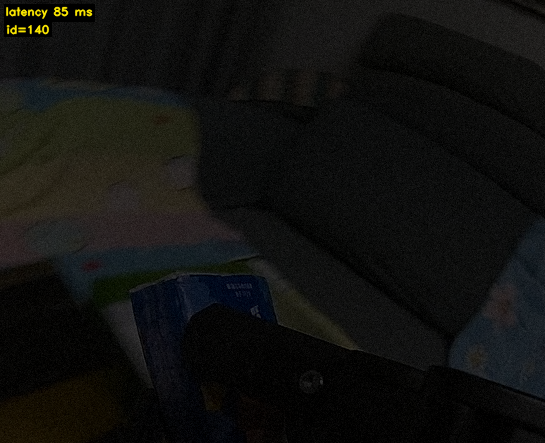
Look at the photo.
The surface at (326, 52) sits 130.9 centimetres from the camera.
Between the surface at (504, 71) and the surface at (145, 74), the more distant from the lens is the surface at (145, 74).
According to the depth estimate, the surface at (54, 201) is 55.0 centimetres from the camera.
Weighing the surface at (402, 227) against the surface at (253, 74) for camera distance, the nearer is the surface at (402, 227).
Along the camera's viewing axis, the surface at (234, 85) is 138.5 centimetres out.
